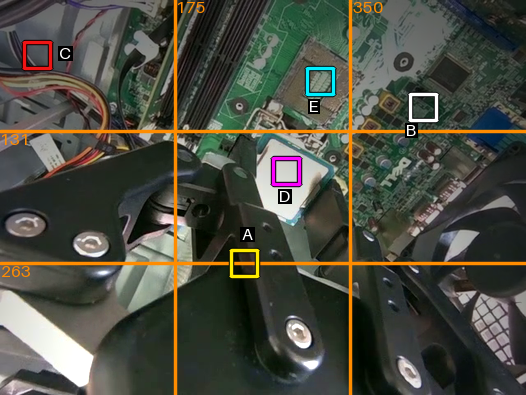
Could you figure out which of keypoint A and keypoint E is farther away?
Keypoint E
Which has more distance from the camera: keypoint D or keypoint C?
Keypoint C
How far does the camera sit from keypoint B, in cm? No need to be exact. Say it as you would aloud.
Twenty-one centimetres
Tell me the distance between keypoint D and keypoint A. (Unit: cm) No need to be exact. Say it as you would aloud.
Eight centimetres
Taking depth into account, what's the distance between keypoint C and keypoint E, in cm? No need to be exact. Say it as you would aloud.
Nineteen centimetres
